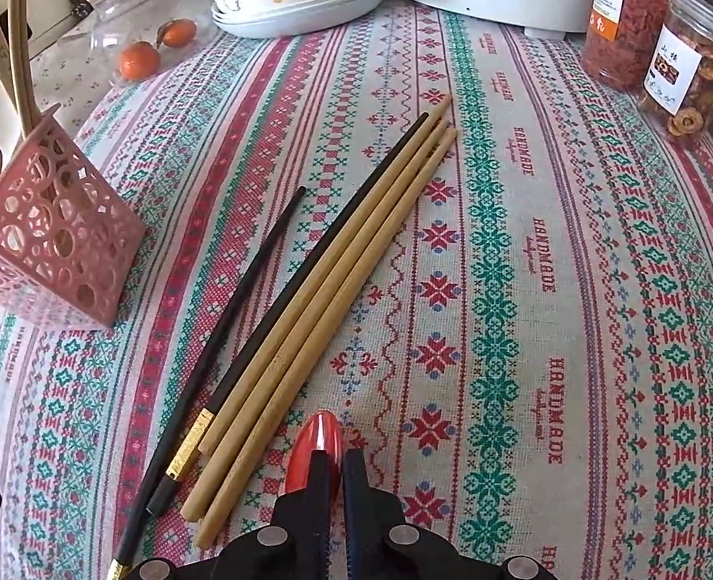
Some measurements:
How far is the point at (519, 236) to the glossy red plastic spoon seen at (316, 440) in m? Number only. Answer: 0.12
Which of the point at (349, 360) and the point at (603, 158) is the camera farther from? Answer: point at (603, 158)
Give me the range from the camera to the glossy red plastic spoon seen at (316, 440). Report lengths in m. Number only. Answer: 0.12
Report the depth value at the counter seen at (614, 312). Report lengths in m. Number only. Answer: 0.14
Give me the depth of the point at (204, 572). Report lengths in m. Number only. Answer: 0.06
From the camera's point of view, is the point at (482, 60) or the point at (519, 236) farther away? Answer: point at (482, 60)
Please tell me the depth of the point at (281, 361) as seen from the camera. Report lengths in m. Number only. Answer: 0.14
